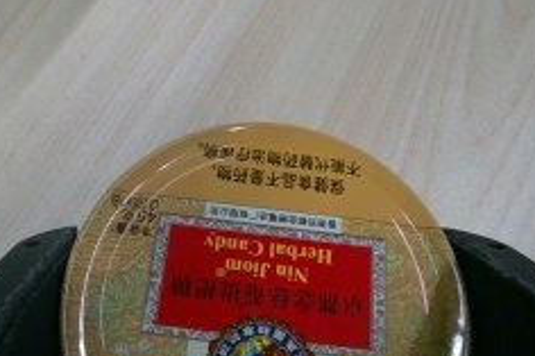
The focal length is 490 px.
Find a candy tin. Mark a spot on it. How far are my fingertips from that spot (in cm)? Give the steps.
Where the fingertips would meet: at (255, 259), depth ≈ 11.4 cm
Candy tin: at (264, 309), depth ≈ 7.5 cm
Forward = object depth - fingertip depth = 7.5 - 11.4 = -3.9 cm
Right of the fingertips ≈ -0.2 cm
Down from the fingertips ≈ 0.5 cm
Straight-line distance = √(forward² + right² + down²) = √((-3.9)² + (-0.2)² + 0.5²) = 3.9 cm
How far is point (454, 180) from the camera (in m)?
0.124
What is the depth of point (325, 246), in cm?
7.9
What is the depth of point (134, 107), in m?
0.127
